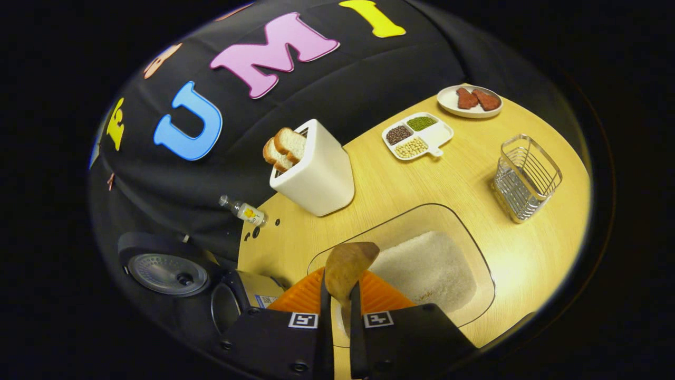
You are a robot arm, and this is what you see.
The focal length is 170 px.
### Work out how far the surface at [440, 191] is from the camera's viewpoint.
Around 10.7 inches.

### Work out how far the surface at [458, 150] is from the camera's viewpoint.
Around 11.2 inches.

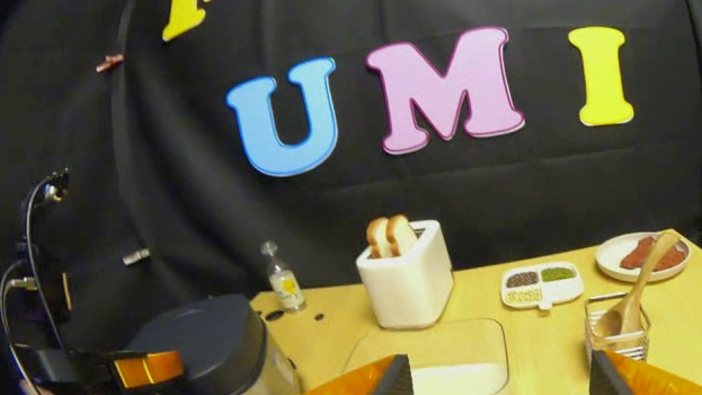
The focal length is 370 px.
### Work out how far the surface at [699, 135] is from the camera's viewpoint.
Around 27.3 inches.

### Work out how far the surface at [347, 58] is from the camera's viewpoint.
Around 34.2 inches.

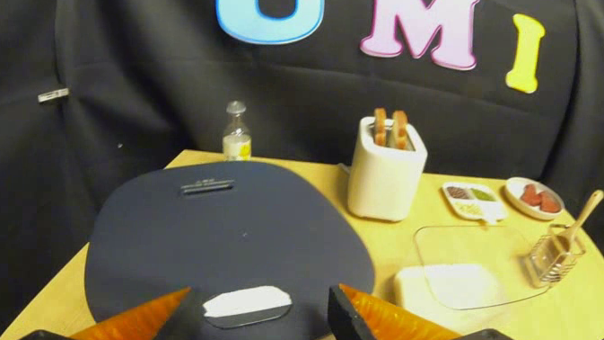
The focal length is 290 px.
### Work out how far the surface at [157, 129] is from the camera's viewpoint.
Around 30.6 inches.

### Work out how far the surface at [266, 103] is from the camera's viewpoint.
Around 30.1 inches.

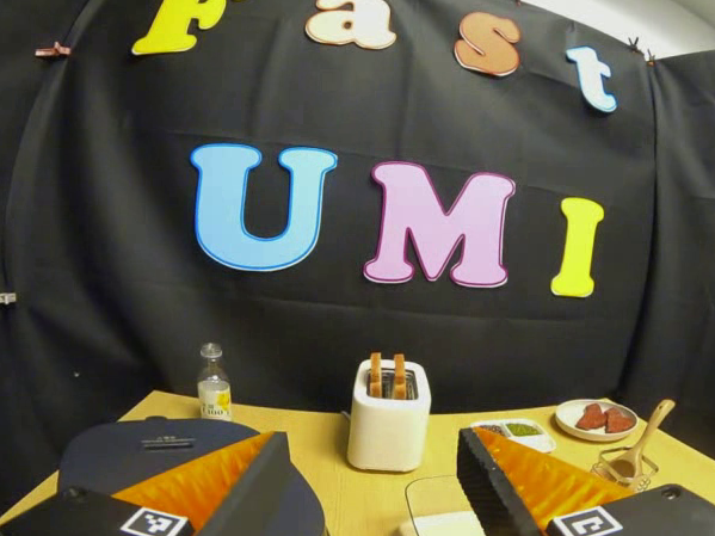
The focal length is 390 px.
### Work out how far the surface at [189, 278] is from the camera's viewpoint.
Around 31.6 inches.

### Work out how far the surface at [457, 519] is from the camera's viewpoint.
Around 15.8 inches.

